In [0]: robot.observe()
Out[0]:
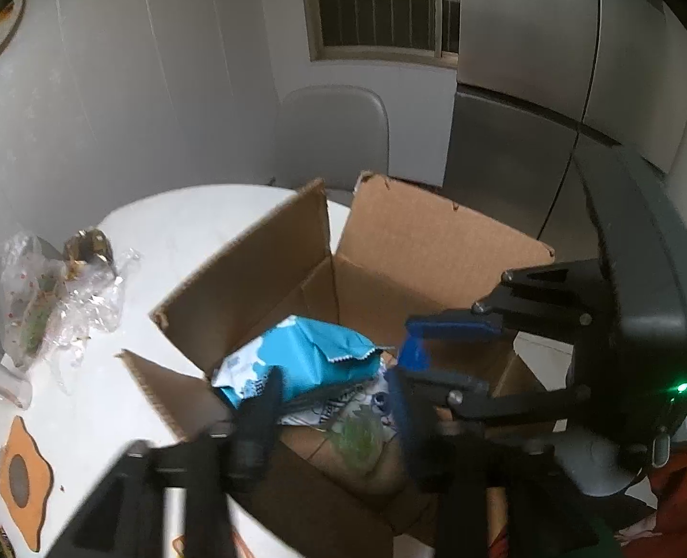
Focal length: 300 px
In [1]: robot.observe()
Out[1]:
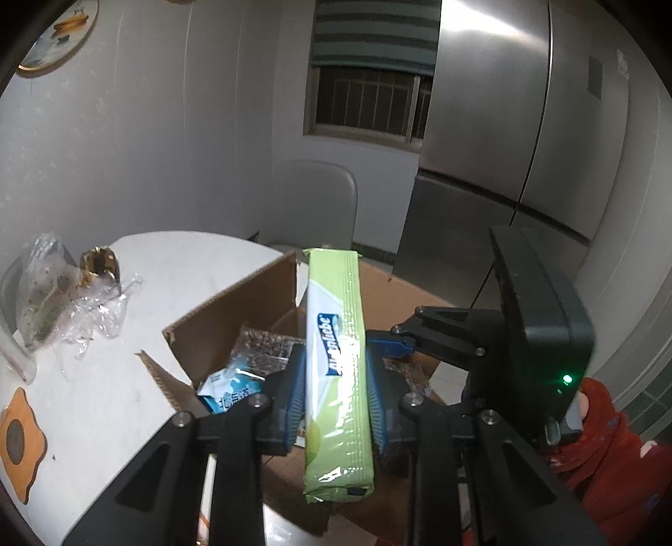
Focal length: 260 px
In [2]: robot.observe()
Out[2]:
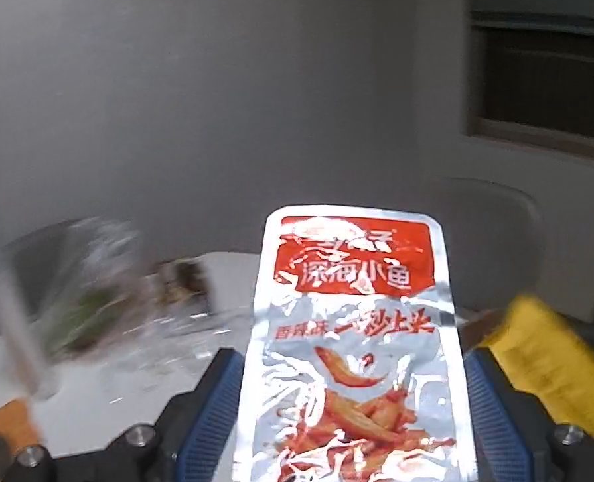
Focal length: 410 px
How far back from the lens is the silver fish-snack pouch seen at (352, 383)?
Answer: Approximately 0.111 meters.
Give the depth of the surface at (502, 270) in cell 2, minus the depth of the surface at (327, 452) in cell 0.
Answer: 0.801 meters.
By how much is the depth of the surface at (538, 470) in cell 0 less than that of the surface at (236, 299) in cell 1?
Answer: 0.124 meters.
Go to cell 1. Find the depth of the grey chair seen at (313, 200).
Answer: Approximately 1.002 meters.
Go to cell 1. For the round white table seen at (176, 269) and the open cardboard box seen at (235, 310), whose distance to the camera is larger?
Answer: The round white table.
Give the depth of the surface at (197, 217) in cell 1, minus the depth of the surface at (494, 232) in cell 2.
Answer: 0.286 meters.
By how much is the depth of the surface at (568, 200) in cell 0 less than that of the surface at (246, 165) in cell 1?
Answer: 0.794 meters.
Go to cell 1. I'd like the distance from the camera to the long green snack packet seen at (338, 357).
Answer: Approximately 0.113 meters.
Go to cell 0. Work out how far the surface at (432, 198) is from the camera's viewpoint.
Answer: Approximately 0.183 meters.
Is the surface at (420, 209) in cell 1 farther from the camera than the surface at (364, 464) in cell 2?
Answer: Yes.
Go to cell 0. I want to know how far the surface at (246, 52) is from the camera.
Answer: Approximately 1.205 meters.
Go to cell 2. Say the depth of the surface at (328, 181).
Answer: Approximately 1.684 meters.
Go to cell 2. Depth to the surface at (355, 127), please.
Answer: Approximately 1.700 meters.
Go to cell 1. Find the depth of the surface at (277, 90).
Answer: Approximately 1.415 meters.
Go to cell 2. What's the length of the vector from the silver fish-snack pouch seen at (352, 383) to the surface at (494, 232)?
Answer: Approximately 1.067 meters.
